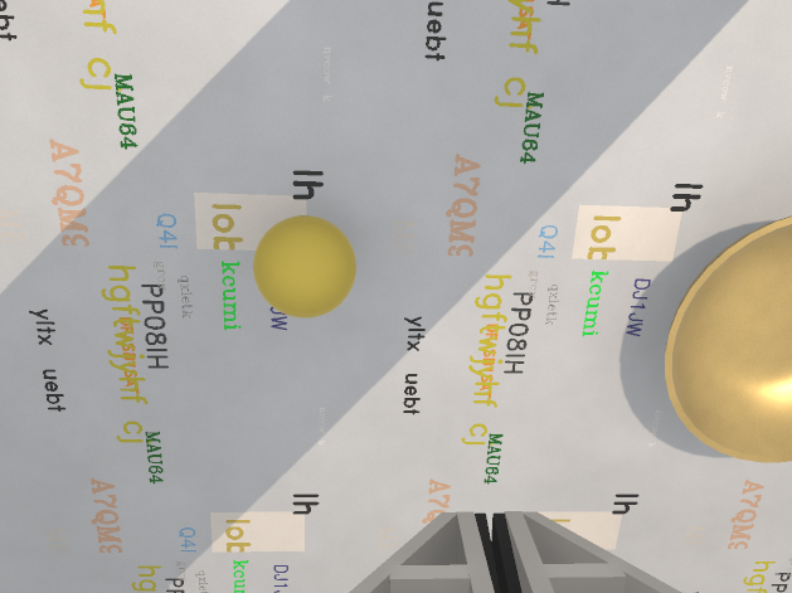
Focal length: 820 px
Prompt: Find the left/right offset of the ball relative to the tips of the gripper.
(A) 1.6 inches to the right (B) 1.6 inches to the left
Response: (B)

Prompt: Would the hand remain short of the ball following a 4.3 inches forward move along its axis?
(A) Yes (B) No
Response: (A)

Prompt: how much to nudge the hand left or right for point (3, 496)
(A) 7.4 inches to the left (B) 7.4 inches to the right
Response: (A)

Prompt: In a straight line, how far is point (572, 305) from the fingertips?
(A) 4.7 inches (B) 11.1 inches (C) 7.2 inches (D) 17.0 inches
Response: (B)

